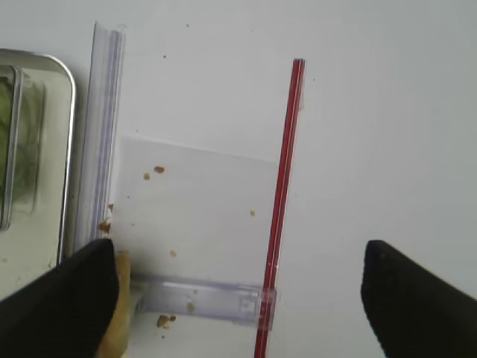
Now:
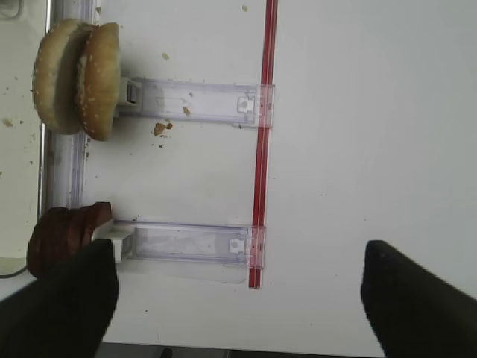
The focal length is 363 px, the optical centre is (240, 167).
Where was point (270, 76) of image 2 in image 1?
[273, 279]
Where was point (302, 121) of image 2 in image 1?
[300, 323]
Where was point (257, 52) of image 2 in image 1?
[261, 256]
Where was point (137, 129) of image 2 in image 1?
[141, 323]
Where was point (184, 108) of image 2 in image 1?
[188, 305]
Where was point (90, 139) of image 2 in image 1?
hidden
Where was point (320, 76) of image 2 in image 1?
[320, 281]
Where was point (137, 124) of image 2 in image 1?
[142, 319]
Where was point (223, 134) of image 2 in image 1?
[223, 331]
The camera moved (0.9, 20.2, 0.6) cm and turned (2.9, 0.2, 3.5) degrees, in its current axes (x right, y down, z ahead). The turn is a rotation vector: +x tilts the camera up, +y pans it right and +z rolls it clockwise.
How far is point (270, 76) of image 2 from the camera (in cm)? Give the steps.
Same point in image 1: (273, 279)
Lens distortion: small
Without the rotation = (273, 279) rotated by (-2.9, -0.2, -3.5) degrees = (280, 297)
Disparity in y = 297 - 76 = 221 px
Pixels from centre = 297 - 167 = 130 px
Depth = (focal length · move down - pixels from centre · move ahead) / disparity = (363 · 20.2 - 130 · 0.6) / 221 = (7332.6 - 78) / 221 = 7254.6 / 221 = 32.8 cm
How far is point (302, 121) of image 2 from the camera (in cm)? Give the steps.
Same point in image 1: (300, 323)
Lens distortion: small
Without the rotation = (300, 323) rotated by (-2.9, -0.2, -3.5) degrees = (310, 341)
Disparity in y = 341 - 121 = 220 px
Pixels from centre = 341 - 167 = 174 px
Depth = (focal length · move down - pixels from centre · move ahead) / disparity = (363 · 20.2 - 174 · 0.6) / 220 = (7332.6 - 104.4) / 220 = 7228.2 / 220 = 32.9 cm
